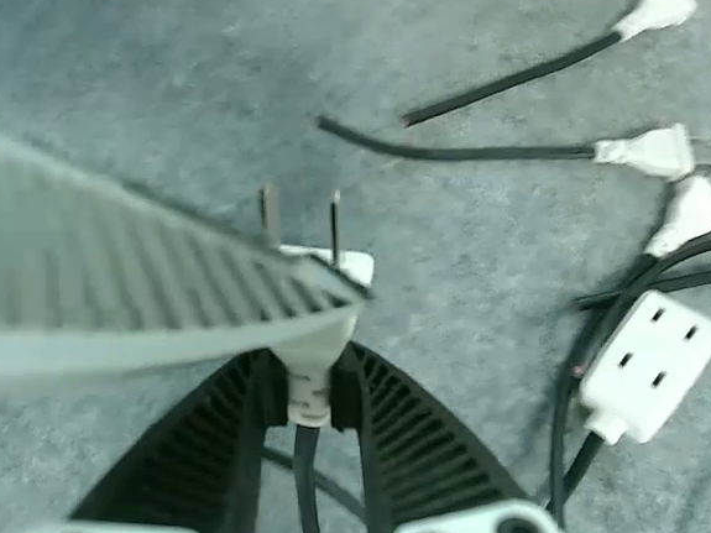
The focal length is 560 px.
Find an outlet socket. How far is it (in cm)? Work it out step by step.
Position in the image: (649, 365)
Opposite edges: (598, 433), (688, 308)
Apparent span = √((688 - 598)² + (433 - 308)²) = 154 px
True span ≈ 5.7 cm
Depth = focal length × true span / apparent span = 560 × 5.7 / 154 = 20.7 cm
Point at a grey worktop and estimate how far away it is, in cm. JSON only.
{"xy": [131, 51], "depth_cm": 24.4}
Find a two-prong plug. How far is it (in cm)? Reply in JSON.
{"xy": [312, 395], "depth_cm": 12.0}
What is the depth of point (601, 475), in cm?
20.2
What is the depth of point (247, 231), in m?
0.22
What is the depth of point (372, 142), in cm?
23.8
